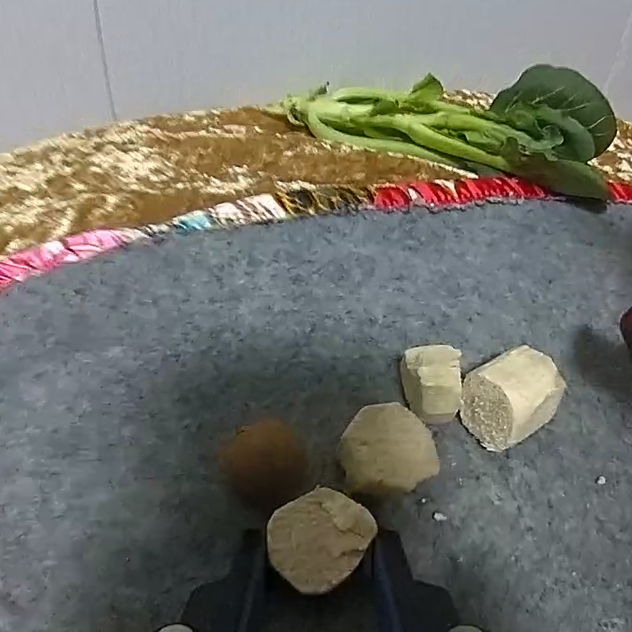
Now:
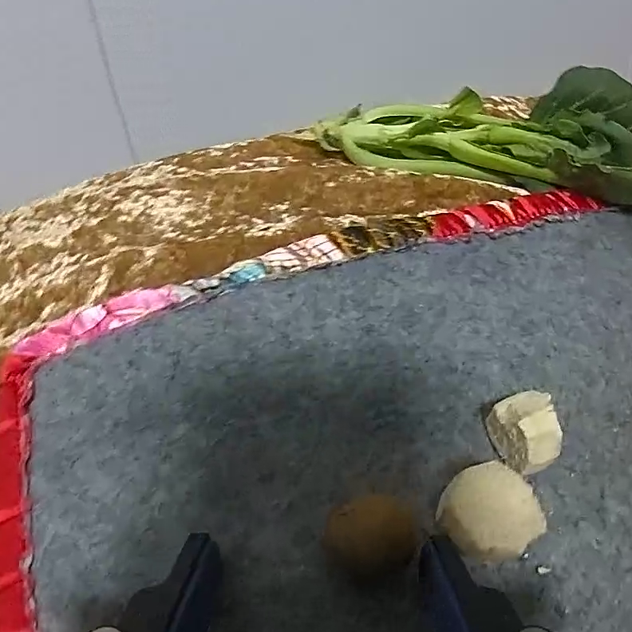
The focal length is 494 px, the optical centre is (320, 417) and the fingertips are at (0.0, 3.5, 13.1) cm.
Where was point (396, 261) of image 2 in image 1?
[335, 223]
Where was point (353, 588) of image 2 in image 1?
[245, 506]
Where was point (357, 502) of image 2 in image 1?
[256, 425]
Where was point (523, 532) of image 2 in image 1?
[415, 471]
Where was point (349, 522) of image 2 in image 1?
[243, 442]
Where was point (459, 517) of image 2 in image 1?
[352, 449]
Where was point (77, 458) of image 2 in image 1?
[17, 371]
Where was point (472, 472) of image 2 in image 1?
[372, 411]
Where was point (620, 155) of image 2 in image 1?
[573, 149]
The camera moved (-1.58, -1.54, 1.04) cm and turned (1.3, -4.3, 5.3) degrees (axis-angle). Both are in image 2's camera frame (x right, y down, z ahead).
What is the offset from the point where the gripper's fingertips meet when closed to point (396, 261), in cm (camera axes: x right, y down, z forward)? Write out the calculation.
Same point in image 1: (335, 223)
Lens distortion: too large to triangulate
Depth ≈ 17.5 cm
Right of the camera ≈ 2.8 cm
Down from the camera ≈ -5.8 cm
Offset = (right, down, depth) - fingertips = (2.8, -5.8, 17.5) - (0.0, 3.5, 13.1) = (2.8, -9.3, 4.4) cm
If I closed now, would that point be between the fingertips? no
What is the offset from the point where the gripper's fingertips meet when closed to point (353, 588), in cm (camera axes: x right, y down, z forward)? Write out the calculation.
Same point in image 1: (245, 506)
Lens distortion: too large to triangulate
Depth ≈ 12.2 cm
Right of the camera ≈ 0.9 cm
Down from the camera ≈ 4.4 cm
Offset = (right, down, depth) - fingertips = (0.9, 4.4, 12.2) - (0.0, 3.5, 13.1) = (0.9, 0.9, -0.9) cm
If I closed now, would that point be between the fingertips? yes
